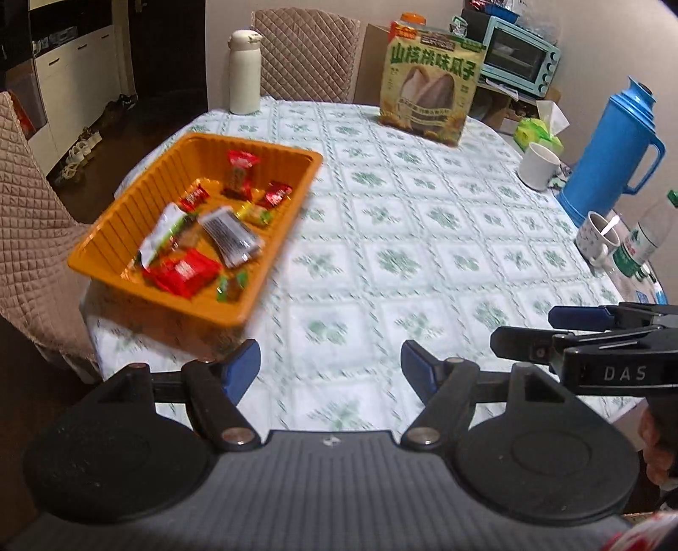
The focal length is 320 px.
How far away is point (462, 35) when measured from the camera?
40.06 inches

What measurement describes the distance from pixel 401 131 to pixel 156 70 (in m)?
2.907

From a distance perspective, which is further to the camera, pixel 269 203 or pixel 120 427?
pixel 269 203

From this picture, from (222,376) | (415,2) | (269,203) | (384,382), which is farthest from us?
(415,2)

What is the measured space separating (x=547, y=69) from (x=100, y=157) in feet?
9.060

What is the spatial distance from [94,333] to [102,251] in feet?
0.296

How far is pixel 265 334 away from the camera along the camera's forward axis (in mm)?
297

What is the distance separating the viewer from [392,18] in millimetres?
1068

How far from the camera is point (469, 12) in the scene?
97.7 centimetres

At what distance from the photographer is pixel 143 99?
235.9 centimetres

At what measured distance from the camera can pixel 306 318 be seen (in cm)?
31.5

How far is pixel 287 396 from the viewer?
26.0 centimetres

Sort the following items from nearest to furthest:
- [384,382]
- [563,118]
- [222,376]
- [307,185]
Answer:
[222,376], [384,382], [307,185], [563,118]

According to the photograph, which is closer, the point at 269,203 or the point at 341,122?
the point at 269,203

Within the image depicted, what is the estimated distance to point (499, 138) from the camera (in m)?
0.715

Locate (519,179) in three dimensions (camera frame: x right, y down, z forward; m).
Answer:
(0.421, -0.199, 0.595)

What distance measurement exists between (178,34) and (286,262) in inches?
116.71

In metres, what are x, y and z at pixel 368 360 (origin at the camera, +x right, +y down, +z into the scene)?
(0.036, 0.089, 0.293)

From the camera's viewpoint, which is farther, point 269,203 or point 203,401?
point 269,203

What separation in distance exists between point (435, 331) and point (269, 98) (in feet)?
2.124

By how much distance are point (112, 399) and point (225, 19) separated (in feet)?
5.032

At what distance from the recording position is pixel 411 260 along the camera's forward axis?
38.7 centimetres

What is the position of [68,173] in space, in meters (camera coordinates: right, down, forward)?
(-1.734, -0.627, 1.471)
